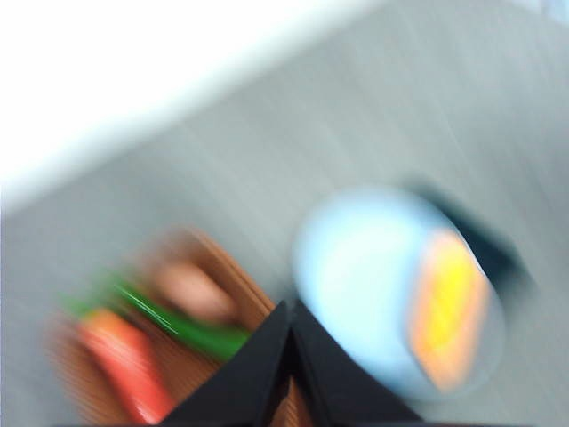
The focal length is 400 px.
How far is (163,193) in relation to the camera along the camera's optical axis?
1.949 ft

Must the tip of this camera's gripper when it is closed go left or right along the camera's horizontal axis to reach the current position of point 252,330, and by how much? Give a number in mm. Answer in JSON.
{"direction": "left", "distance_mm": 44}

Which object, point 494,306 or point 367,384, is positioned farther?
point 494,306

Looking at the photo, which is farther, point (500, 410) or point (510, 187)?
point (510, 187)

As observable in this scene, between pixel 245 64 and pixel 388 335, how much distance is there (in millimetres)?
543

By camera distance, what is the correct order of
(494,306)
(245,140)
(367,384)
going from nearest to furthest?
(367,384) → (494,306) → (245,140)

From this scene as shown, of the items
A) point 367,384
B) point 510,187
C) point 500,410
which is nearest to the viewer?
point 367,384

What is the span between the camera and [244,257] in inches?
20.46

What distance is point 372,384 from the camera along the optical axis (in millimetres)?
77

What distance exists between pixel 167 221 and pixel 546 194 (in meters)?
0.511

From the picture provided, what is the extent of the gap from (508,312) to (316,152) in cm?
33.1

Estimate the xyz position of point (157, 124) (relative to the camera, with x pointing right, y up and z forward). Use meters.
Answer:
(-0.223, 0.151, 0.678)

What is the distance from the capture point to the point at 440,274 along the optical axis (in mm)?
478

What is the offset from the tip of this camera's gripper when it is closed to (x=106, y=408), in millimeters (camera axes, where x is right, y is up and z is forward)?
(-175, -154, 259)

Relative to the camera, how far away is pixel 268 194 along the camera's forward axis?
0.579 m

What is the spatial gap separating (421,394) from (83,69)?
1.986 feet

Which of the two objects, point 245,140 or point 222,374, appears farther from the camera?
point 245,140

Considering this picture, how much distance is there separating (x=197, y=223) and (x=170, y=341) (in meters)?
0.165

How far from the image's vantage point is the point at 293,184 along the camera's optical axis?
585mm

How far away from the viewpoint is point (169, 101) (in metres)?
0.705

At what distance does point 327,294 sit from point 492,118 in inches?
15.11

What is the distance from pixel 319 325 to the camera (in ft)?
0.337

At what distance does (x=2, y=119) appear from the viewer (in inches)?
21.61

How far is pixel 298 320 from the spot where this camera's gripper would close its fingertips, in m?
0.018

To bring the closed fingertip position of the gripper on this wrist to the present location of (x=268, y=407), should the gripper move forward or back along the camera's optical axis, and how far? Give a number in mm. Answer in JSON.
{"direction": "back", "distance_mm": 41}

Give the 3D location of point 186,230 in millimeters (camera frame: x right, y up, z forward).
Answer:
(-143, -23, 550)

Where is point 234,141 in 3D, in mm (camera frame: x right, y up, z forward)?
(-91, 115, 642)
